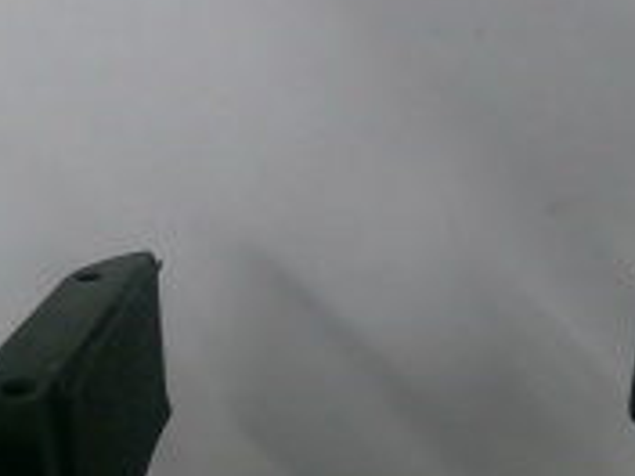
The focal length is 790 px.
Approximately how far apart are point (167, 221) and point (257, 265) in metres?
0.016

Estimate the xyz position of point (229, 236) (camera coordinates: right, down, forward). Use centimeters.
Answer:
(-1.4, 0.0, 12.3)

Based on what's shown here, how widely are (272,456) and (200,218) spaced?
0.129ft

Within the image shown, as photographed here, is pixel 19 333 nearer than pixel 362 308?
Yes

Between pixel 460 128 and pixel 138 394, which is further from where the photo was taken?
pixel 460 128

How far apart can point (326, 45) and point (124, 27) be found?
3.1cm

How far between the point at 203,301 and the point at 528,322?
51 millimetres

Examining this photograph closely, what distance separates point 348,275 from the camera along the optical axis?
0.404 feet

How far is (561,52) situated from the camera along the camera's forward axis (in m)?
0.123

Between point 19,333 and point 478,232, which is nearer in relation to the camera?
point 19,333

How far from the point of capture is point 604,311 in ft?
0.403

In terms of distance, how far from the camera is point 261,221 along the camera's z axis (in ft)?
0.404

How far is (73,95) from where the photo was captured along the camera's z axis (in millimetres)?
123

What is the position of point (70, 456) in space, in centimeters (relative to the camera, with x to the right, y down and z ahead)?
(-2.2, 1.9, 6.9)

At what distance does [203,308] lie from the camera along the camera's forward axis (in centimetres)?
12.3

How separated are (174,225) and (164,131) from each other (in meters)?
0.015

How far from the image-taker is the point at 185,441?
0.404 feet

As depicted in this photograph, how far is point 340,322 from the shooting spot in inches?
4.85

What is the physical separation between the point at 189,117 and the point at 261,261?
0.025 meters

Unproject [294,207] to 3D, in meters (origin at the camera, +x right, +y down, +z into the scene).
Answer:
(-0.004, -0.005, 0.123)

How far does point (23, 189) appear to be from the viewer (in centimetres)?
12.3
